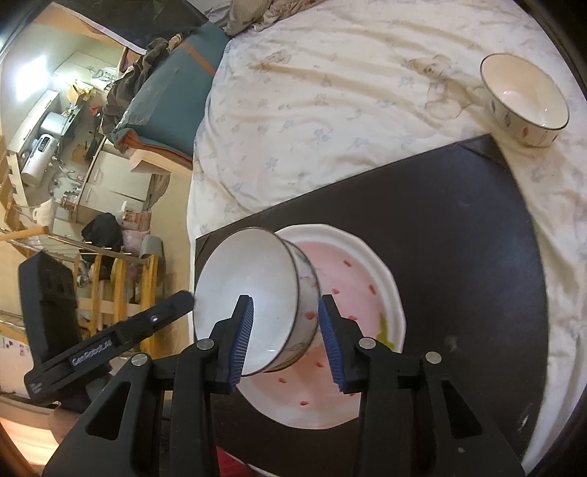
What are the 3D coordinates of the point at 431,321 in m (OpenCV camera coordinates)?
(0.130, 0.068, 0.160)

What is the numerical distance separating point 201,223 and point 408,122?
0.374 metres

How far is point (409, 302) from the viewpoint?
178 millimetres

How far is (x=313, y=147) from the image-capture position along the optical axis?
29.4cm

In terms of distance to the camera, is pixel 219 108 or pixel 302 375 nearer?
pixel 302 375

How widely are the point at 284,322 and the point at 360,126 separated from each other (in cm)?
25.5

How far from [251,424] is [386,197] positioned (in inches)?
13.29

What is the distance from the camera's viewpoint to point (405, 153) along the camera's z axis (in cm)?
21.0

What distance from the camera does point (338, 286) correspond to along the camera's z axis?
20.5 cm

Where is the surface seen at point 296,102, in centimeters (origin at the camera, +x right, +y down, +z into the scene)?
(2.1, -24.2, 33.5)

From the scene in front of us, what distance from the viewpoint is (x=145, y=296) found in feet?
4.263

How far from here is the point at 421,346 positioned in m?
0.160

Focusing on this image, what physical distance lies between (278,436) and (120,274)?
5.212 ft

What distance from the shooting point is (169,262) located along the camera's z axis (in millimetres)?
1509

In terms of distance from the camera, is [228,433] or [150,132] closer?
[228,433]

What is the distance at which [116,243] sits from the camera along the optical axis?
5.510 feet

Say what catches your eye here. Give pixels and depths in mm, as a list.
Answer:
- teal cushion [172,102]: 454 mm
- plate [352,293]: 195 mm

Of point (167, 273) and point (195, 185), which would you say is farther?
point (167, 273)
